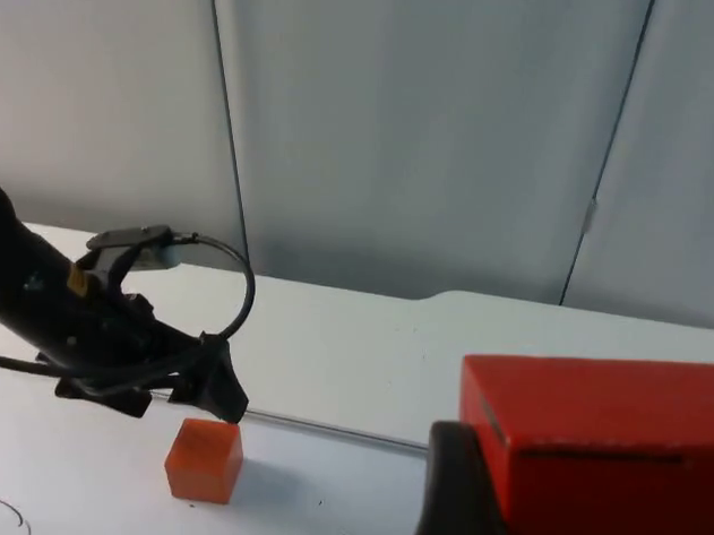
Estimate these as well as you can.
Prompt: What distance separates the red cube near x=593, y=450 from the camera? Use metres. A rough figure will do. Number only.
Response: 0.09

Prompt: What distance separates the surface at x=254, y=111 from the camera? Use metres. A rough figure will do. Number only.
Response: 0.76

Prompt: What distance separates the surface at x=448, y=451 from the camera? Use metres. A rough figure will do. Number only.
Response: 0.10

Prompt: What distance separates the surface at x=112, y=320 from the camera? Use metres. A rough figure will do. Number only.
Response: 0.44

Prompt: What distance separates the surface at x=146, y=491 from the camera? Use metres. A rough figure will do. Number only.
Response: 0.60

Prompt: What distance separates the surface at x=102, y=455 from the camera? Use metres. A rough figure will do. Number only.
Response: 0.62

